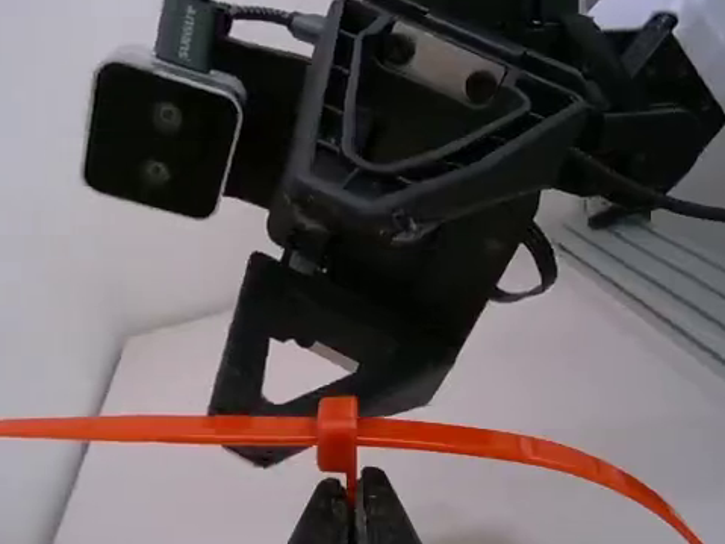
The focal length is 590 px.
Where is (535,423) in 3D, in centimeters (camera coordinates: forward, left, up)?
(57.4, -16.8, -14.7)

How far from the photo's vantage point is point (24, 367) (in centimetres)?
62.2

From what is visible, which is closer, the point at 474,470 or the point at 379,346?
the point at 379,346

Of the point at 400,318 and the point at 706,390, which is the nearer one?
the point at 400,318

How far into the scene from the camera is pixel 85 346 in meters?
0.79

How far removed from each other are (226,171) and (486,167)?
0.09 metres

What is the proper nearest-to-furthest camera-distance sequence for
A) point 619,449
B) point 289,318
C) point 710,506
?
1. point 289,318
2. point 710,506
3. point 619,449

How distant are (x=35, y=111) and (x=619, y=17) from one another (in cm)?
76.1

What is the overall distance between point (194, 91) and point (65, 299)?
701 mm

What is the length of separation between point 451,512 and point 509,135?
1.433 feet

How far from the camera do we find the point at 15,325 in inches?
24.75

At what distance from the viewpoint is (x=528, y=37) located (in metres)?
0.21

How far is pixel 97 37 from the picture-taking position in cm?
76.4

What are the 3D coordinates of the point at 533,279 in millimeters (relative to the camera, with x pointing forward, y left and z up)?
(838, -241, -11)

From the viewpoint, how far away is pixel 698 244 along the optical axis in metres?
0.77

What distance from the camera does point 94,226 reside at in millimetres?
859

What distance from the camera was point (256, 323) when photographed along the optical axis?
15.3 centimetres
